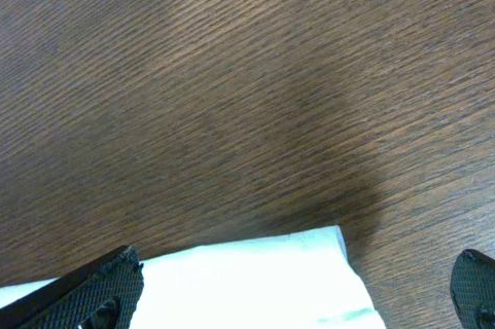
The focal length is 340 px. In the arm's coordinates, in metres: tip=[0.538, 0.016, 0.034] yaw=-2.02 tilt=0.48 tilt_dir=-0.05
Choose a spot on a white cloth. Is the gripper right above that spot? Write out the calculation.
White cloth: pixel (277, 282)
Spot straight below the gripper: (316, 230)
Offset right in the picture: about -0.017 m
Offset up in the picture: about -0.023 m
Picture right, in the arm's axes = (cos(yaw), sin(yaw)) = (cos(-2.02), sin(-2.02)) = (-0.434, -0.901)
Picture up, in the arm's axes = (-sin(yaw), cos(yaw)) = (0.901, -0.434)
Move = offset right * picture right + offset up * picture up = -0.017 * (-0.434, -0.901) + (-0.023) * (0.901, -0.434) = (-0.013, 0.025) m
New position = tip + move = (0.538, 0.016) + (-0.013, 0.025) = (0.525, 0.041) m
Distance to move = sqrt((-0.013)^2 + 0.025^2) = 0.028 m
Lined up (within 0.02 m)? 0.028 >= 0.02, so no
